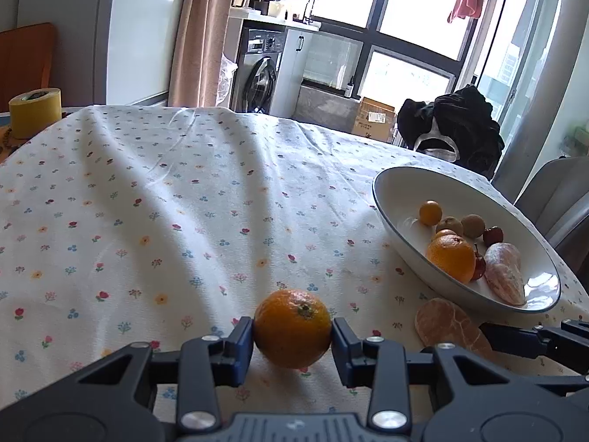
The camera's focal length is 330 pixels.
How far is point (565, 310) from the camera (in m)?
0.25
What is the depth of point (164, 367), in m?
0.09
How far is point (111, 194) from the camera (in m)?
0.24
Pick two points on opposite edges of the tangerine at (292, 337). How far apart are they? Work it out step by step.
True size ≈ 3.5 cm
Endpoints: (292, 289), (292, 369)
Apparent size = 369 − 289 = 80 px
